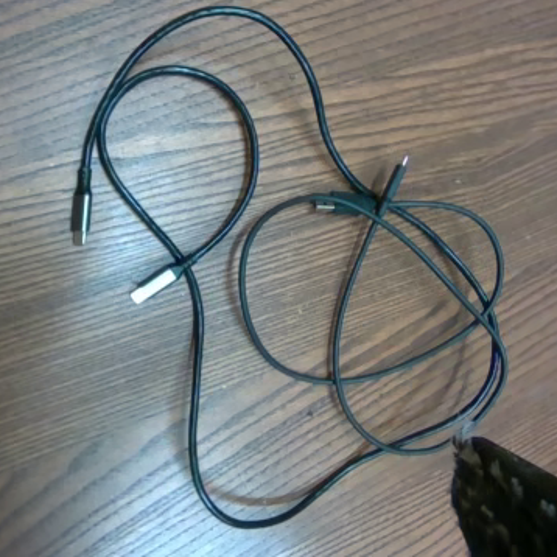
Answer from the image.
how far in front of the tool tip is the metal-tipped plug at column 167, row 276, along the approach
Answer:
The metal-tipped plug at column 167, row 276: 19.7 cm.
Do you need to move left to be aligned with the metal-tipped plug at column 167, row 276? Reply YES or NO.
Answer:
YES.
